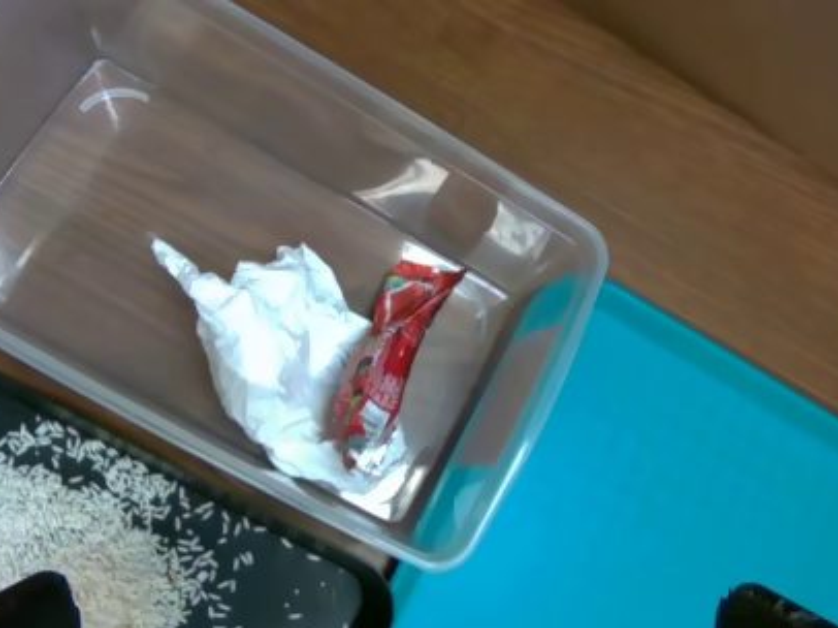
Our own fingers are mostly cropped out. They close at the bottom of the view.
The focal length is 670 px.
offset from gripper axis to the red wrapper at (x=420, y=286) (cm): 1.0 right, 5.4 down
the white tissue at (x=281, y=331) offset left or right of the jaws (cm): 6.2 left
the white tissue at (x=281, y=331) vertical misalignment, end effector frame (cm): 6.0 down
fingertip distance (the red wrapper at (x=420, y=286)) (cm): 30.9
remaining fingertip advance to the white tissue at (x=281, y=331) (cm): 24.9
